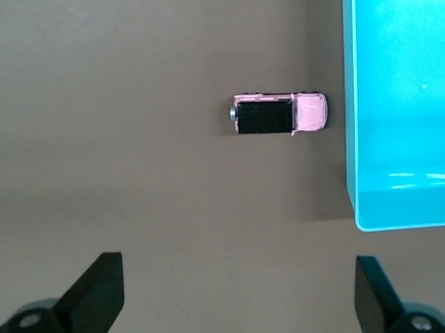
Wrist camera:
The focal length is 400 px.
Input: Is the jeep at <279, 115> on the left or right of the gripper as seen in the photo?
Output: Right, that's it.
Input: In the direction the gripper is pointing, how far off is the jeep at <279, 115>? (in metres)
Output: About 0.358 m, forward only.
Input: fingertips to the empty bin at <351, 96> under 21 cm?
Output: no
